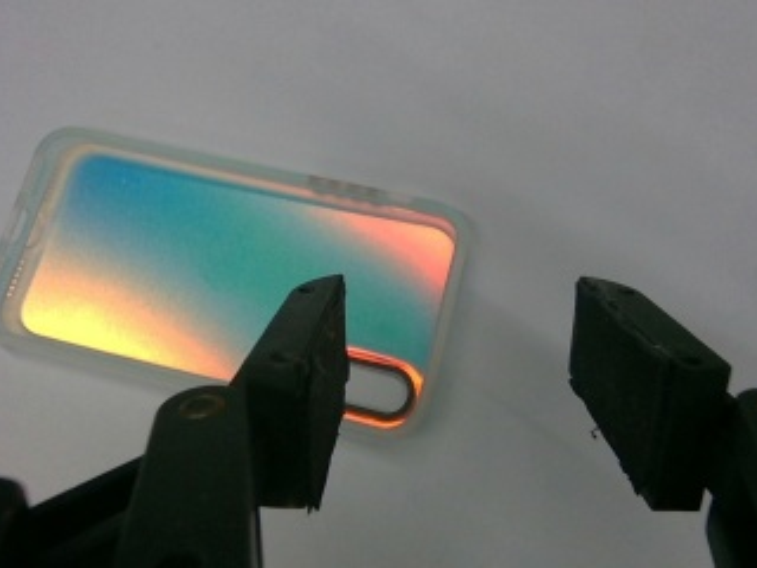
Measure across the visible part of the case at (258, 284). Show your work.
True span: about 15.3 cm
Endpoints: (5, 232), (445, 323)
Span in pixels = sqrt((445 - 5)^2 + (323 - 232)^2) = 449 px
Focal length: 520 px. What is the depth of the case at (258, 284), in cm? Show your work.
Depth = focal length * true span / span in pixels = 520 * 15.3 / 449 = 17.7 cm
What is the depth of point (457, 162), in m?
0.17
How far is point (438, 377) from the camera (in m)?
0.16
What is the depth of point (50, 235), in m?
0.17
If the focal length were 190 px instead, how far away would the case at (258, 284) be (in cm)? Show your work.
Depth = focal length * true span / span in pixels = 190 * 15.3 / 449 = 6.5 cm
